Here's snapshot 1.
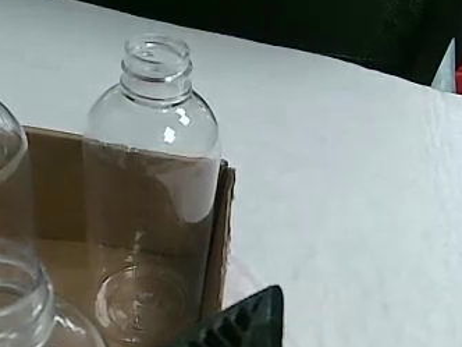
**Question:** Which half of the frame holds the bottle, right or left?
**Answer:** Left.

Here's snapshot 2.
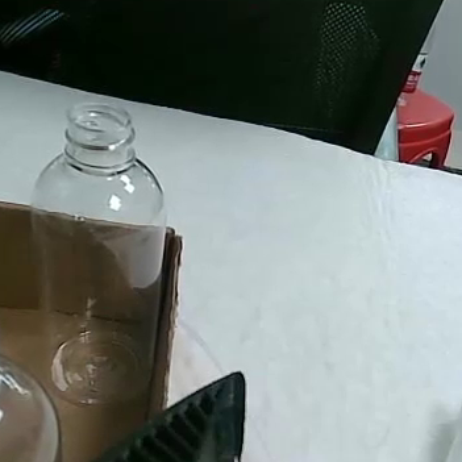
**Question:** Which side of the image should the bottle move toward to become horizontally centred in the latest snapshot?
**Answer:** Right.

